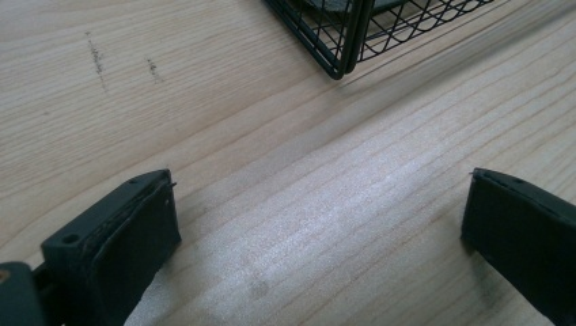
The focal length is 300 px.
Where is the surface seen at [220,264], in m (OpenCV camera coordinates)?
(-0.021, 0.032, 0.094)

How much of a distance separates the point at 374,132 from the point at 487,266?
0.06 meters

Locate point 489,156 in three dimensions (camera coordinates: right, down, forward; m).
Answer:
(0.075, -0.002, 0.109)

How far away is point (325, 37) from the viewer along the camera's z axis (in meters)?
0.14

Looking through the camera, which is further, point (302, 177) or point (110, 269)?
point (302, 177)

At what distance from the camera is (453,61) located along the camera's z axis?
13.1 cm

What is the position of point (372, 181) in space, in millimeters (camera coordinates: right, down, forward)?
(30, 6, 106)

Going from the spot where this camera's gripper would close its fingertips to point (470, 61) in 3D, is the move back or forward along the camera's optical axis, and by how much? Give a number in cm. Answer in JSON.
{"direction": "forward", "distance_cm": 1.8}

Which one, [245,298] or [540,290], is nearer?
[540,290]

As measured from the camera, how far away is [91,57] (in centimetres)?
13.5

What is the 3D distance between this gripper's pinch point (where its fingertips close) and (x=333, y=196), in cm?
1.3

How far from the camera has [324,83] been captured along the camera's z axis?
12.7 cm

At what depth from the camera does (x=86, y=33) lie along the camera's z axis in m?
0.14

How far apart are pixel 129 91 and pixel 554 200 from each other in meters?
0.15

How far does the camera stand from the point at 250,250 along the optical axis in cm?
9.5

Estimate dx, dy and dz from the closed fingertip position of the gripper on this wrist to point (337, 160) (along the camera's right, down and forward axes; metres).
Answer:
(0.009, -0.008, -0.004)

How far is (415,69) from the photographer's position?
12.9 cm

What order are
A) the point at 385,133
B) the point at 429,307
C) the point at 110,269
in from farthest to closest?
the point at 385,133
the point at 429,307
the point at 110,269

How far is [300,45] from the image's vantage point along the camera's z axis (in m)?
0.14

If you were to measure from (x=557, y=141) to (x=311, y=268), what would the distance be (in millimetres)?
106

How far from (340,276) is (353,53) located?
76 mm

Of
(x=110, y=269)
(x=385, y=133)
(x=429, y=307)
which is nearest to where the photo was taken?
(x=110, y=269)

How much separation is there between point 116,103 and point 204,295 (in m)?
0.09

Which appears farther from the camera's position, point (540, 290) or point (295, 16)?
point (295, 16)

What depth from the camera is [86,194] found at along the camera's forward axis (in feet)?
0.34

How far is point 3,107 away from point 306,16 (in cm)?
13.9

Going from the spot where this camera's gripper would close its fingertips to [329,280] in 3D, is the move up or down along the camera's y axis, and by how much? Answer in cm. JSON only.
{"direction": "down", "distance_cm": 2.9}
